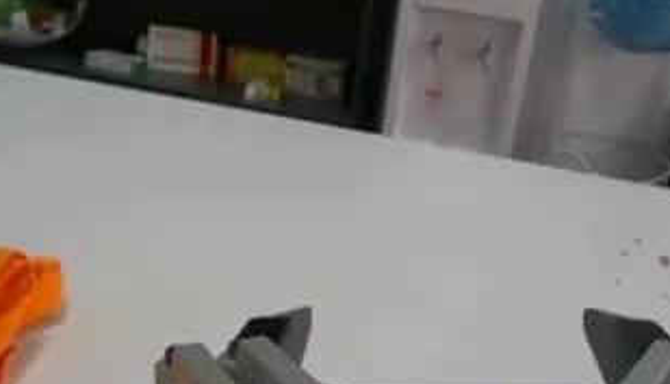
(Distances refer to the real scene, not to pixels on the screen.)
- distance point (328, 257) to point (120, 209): 5.5 in
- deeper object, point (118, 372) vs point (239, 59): point (239, 59)
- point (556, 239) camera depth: 19.5 in
